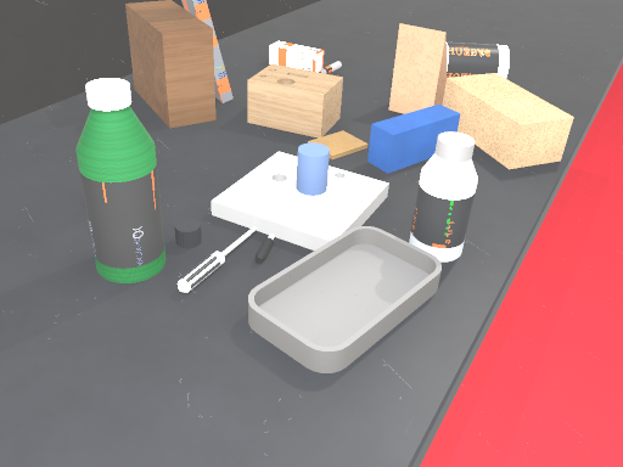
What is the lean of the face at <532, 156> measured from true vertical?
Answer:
0°
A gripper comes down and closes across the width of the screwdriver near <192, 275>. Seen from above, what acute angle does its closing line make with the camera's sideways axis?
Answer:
28°
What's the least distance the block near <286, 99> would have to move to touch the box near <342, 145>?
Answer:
0.7 cm
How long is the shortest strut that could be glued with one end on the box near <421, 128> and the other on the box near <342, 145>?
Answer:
2.5 cm
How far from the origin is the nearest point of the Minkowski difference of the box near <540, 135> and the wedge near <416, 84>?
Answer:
0.7 cm
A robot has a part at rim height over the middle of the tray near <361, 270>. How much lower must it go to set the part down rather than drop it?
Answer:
1.6 cm
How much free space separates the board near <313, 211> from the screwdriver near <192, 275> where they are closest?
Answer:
0.5 cm
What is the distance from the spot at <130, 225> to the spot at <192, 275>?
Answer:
6.2 cm
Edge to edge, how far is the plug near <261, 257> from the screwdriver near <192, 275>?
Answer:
1.3 cm
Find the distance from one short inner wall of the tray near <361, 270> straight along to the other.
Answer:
14.4 cm
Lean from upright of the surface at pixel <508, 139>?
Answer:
0°
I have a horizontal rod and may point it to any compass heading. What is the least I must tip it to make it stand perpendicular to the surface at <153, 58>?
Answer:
0°
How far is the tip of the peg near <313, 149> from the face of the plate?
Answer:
4.1 cm
